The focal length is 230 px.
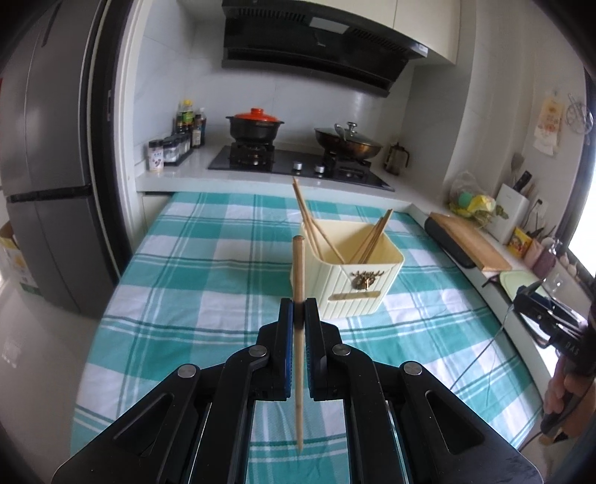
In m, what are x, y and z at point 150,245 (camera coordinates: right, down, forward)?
(-0.337, -0.002, 0.456)

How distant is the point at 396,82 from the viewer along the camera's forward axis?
3.367 ft

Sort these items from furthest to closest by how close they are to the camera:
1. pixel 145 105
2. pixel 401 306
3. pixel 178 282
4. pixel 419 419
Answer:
pixel 145 105, pixel 401 306, pixel 178 282, pixel 419 419

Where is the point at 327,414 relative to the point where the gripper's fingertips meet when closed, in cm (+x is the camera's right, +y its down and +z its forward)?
(4.3, 18.9, 11.5)

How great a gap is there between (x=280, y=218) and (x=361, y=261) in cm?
30.4

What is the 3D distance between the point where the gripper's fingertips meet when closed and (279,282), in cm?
31.8

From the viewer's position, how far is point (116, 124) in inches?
17.65

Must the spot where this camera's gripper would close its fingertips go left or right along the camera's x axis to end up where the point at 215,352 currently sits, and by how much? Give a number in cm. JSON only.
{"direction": "left", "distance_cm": 11.7}

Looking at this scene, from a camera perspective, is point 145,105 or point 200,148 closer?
point 145,105

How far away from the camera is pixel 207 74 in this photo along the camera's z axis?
35.02 inches

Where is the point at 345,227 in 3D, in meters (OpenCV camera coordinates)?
(0.093, -0.036, 0.429)

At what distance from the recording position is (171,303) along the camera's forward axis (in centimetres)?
34.8

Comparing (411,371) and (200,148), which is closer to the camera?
(411,371)

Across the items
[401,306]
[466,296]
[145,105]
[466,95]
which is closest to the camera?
[401,306]

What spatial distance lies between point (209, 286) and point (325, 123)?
3.679 ft

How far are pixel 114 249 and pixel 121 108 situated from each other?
0.522 metres

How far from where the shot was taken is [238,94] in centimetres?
99.1

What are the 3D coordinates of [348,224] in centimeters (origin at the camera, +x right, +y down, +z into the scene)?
(9.9, -4.2, 42.9)

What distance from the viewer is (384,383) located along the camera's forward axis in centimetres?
6.4

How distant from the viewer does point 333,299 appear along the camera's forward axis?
0.358 m

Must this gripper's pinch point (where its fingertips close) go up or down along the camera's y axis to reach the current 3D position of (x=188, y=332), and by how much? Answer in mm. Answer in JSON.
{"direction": "down", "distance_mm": 99}

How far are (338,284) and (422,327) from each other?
22.9cm

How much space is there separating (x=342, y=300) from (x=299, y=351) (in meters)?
0.261

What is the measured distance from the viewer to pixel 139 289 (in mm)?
352

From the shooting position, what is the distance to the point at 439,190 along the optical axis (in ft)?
3.053

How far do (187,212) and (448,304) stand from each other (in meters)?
0.736
